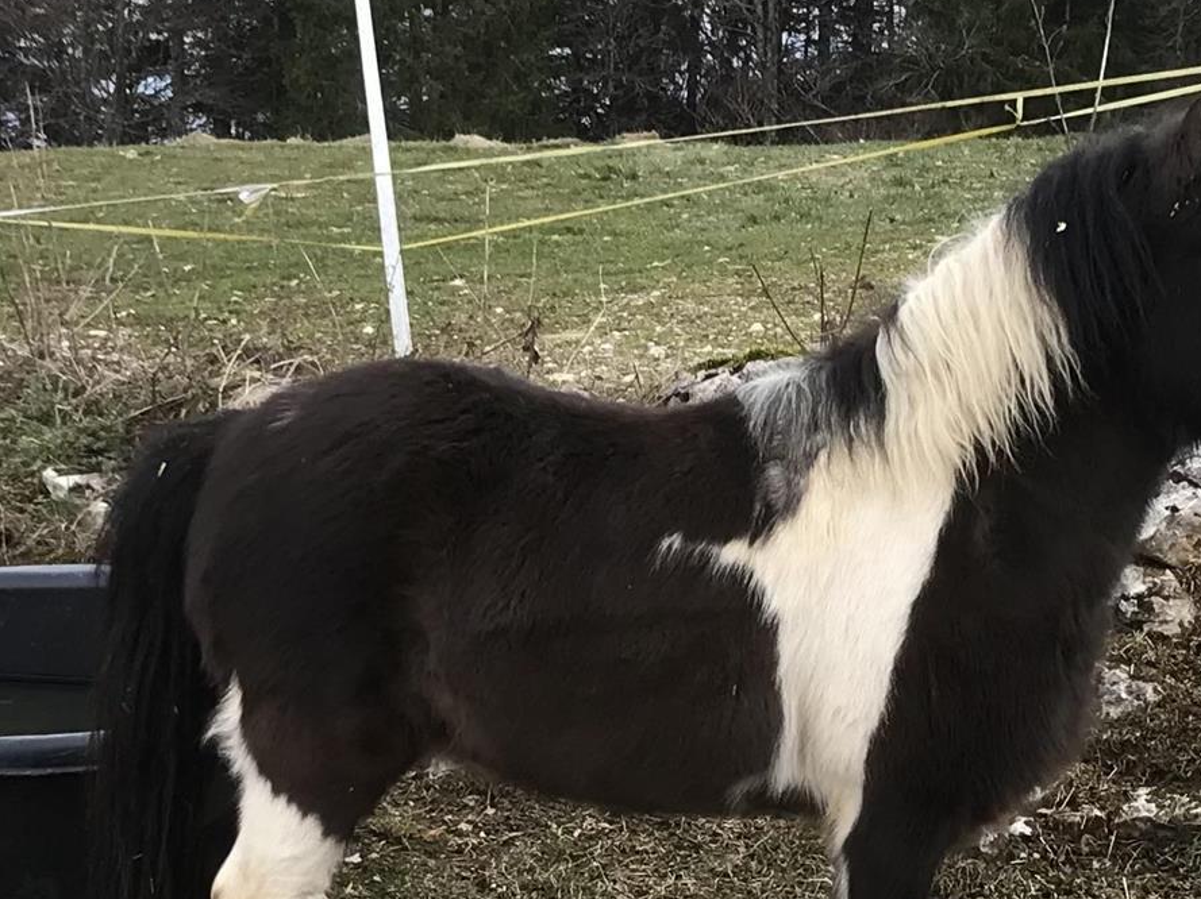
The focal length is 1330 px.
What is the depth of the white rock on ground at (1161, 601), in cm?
420.3
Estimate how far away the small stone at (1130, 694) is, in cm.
399.8
